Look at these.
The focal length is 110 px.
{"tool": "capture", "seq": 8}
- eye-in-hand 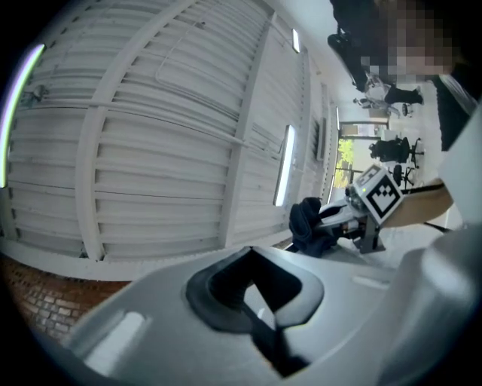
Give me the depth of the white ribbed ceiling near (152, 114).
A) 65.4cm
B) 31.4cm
A
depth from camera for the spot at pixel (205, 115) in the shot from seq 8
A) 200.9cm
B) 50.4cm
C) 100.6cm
C
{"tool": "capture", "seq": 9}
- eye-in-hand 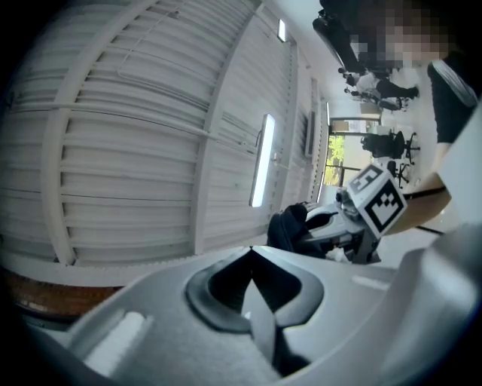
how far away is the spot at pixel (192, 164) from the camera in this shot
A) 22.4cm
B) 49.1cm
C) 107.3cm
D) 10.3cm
C
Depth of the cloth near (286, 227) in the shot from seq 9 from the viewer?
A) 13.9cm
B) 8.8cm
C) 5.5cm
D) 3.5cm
A
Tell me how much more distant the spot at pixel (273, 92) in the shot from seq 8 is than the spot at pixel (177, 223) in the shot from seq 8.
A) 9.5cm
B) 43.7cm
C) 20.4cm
B
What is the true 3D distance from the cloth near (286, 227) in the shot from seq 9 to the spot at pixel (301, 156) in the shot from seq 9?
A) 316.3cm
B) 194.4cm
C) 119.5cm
A
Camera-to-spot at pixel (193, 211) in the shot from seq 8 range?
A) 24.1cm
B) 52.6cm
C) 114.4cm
C
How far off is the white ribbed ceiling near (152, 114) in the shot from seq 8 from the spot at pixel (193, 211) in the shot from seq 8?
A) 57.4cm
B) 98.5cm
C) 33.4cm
B
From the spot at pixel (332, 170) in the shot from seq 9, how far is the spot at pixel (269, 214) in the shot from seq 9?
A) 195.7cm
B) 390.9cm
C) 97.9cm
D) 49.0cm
B
